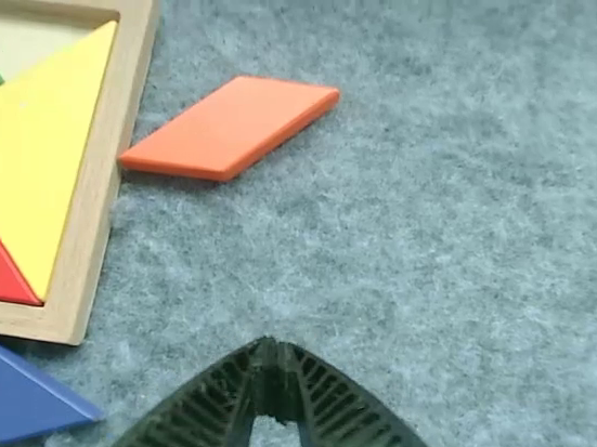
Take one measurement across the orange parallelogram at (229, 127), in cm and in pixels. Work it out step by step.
Physical span ≈ 2.7 cm
Endpoints: (208, 95), (253, 162)
Span in pixels = √((253 - 208)² + (162 - 95)²) = 81 px
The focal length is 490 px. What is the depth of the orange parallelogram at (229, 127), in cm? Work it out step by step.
Distance = focal length · physical span / span in pixels = 490 · 2.7 / 81 = 16.3 cm
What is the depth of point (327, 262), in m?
0.16
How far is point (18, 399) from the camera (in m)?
0.14
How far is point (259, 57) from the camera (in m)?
0.17
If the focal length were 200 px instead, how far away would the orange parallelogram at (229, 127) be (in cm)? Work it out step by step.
Distance = focal length · physical span / span in pixels = 200 · 2.7 / 81 = 6.7 cm
